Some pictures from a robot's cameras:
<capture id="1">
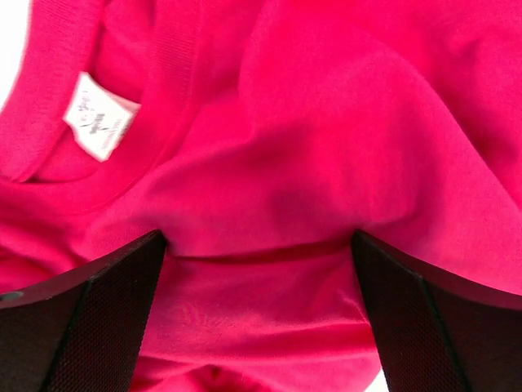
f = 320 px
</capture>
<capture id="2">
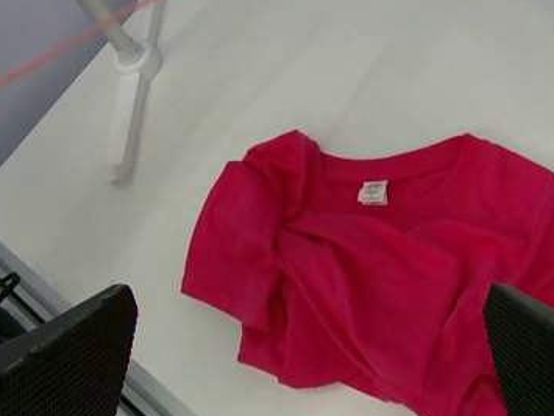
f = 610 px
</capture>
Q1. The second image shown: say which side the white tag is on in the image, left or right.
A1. right

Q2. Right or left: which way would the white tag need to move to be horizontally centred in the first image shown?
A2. right

